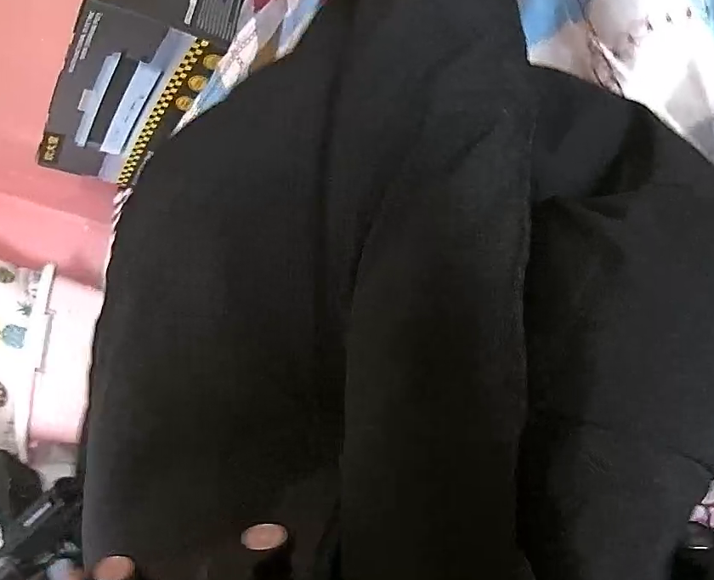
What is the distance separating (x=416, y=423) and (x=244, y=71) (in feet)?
2.036

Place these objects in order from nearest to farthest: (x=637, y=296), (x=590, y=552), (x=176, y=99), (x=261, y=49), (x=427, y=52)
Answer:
(x=590, y=552) → (x=637, y=296) → (x=427, y=52) → (x=261, y=49) → (x=176, y=99)

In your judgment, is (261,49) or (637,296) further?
(261,49)

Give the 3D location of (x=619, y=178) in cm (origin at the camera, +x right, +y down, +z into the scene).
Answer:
(6.1, -2.7, 11.2)

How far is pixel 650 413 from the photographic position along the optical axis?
0.273 feet

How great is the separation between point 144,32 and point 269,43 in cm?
23.6

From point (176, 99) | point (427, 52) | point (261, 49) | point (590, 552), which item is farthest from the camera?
point (176, 99)

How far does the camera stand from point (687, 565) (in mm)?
62

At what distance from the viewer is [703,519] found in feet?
0.314

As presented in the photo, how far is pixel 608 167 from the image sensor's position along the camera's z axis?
116 mm

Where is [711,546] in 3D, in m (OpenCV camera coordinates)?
(0.055, 0.042, 0.063)

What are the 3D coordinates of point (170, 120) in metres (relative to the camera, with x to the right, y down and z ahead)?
(-0.329, -0.283, 0.824)

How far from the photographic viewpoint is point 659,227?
96 mm

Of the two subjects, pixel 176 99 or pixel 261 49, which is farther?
pixel 176 99

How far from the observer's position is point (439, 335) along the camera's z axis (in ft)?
0.299

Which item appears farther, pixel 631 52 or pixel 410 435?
pixel 631 52

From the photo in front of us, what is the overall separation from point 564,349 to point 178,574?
0.081 m

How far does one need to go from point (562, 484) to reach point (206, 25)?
782 mm

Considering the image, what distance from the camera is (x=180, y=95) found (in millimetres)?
775

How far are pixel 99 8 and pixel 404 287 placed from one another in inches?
28.45

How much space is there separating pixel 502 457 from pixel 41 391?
3.588 feet

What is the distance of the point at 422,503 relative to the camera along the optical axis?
8.0 cm

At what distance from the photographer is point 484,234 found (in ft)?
0.313
